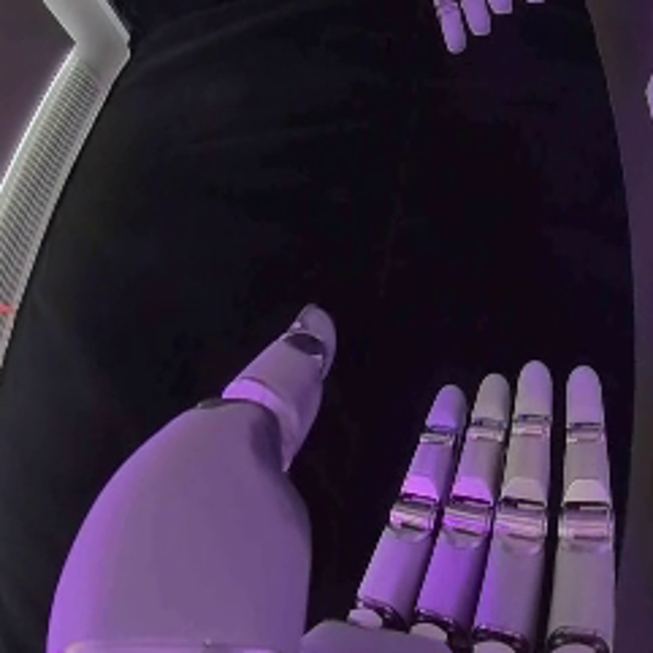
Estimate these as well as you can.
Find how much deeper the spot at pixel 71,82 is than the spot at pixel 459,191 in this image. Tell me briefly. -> Roughly 0.575 m farther from the camera.
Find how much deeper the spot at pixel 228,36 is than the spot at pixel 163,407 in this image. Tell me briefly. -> Roughly 0.365 m farther from the camera.
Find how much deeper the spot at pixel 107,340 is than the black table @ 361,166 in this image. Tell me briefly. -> Roughly 0.114 m farther from the camera.
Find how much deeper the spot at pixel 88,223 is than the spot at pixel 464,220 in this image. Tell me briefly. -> Roughly 0.425 m farther from the camera.
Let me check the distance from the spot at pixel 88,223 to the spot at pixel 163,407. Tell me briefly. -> 0.660 m or so.
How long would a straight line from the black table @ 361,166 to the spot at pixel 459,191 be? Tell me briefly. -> About 0.191 m, straight-line.
